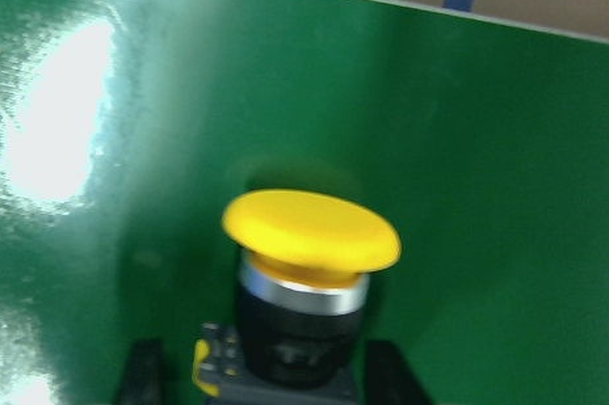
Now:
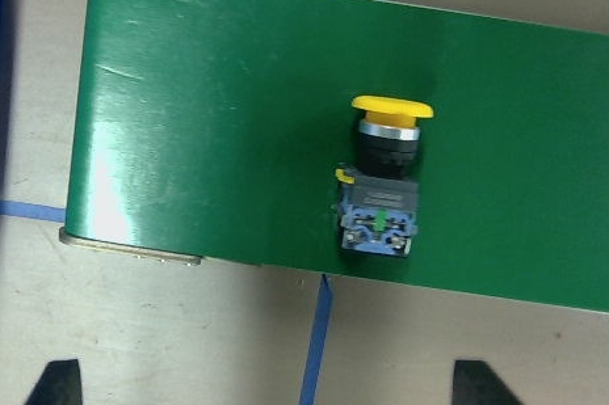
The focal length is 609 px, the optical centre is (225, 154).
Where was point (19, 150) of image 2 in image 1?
out of view
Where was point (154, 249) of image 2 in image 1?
out of view
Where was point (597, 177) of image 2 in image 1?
out of view
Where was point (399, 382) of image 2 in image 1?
out of view
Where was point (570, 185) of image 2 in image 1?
out of view
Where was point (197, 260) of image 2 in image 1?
out of view
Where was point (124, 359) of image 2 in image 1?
out of view
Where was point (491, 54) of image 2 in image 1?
out of view
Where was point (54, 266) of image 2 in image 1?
out of view
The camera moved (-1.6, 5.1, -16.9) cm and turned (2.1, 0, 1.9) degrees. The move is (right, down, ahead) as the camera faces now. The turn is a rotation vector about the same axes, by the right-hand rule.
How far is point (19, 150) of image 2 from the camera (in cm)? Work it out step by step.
In image 1: out of view, so can't triangulate
Depth by eye ≈ 40.4 cm
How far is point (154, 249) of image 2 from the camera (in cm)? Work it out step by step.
In image 1: out of view, so can't triangulate
Depth by eye ≈ 34.0 cm
